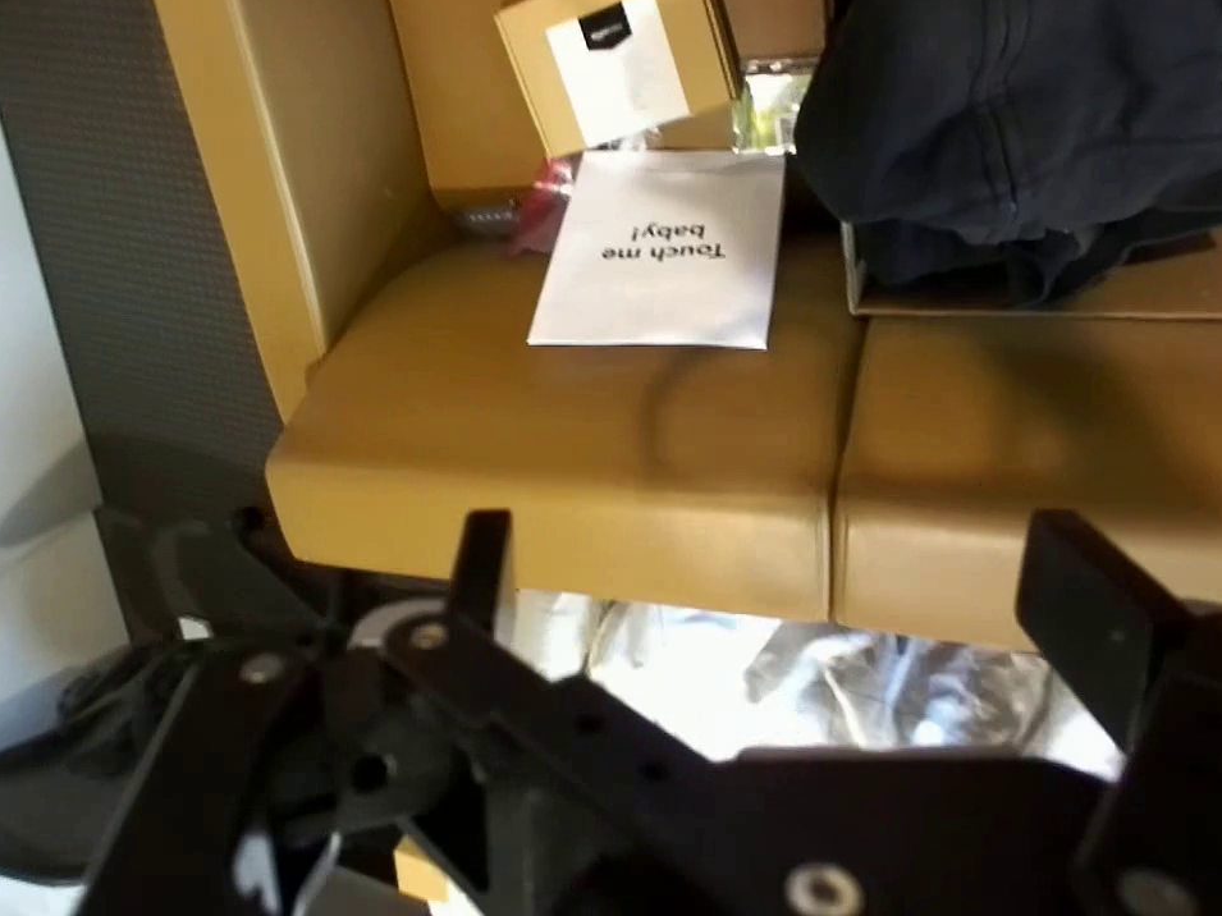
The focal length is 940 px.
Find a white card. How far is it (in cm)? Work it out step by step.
Pixel: (669, 236)
Endpoints: (556, 246), (777, 250)
Size in the image = √((777 − 556)² + (250 − 246)²) = 221 px
Real size ≈ 23.2 cm
Distance from the camera = focal length × real size / size in the image = 940 × 23.2 / 221 = 98.7 cm
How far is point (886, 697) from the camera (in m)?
1.127
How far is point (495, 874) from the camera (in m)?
0.104
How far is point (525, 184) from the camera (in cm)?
116.8
